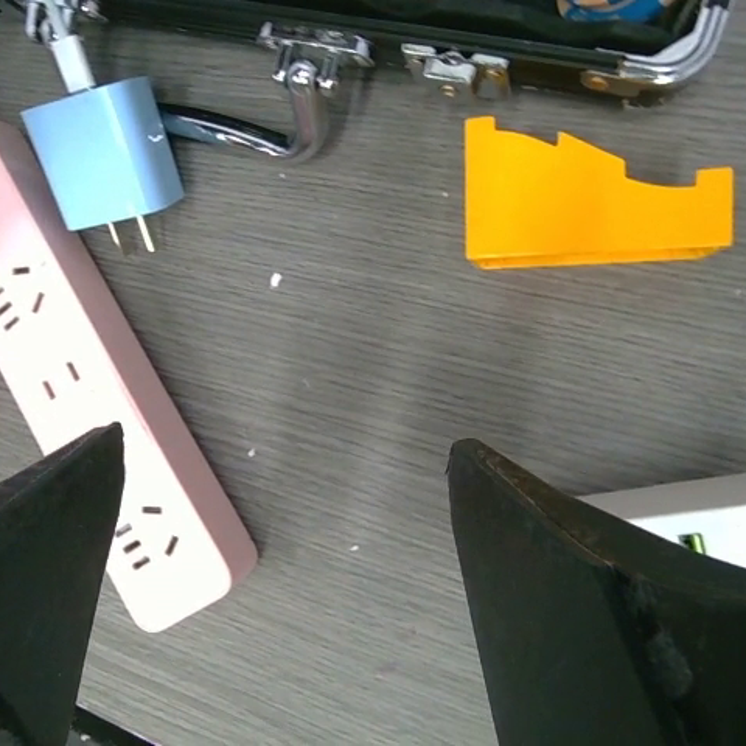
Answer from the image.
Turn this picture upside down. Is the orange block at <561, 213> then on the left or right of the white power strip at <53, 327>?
left
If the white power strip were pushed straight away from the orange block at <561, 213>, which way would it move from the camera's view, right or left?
left
